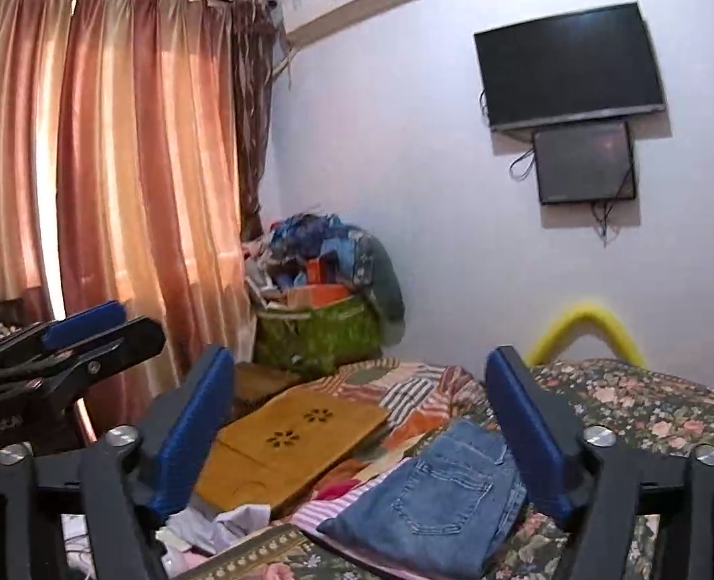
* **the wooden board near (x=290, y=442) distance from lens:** 95 cm
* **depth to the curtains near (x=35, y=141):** 127 cm
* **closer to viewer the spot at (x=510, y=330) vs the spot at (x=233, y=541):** the spot at (x=233, y=541)
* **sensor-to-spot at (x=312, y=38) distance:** 204 cm
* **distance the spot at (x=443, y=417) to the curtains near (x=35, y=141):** 187 cm
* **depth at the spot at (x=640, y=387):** 74 cm
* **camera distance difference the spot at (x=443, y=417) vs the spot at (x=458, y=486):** 59 cm
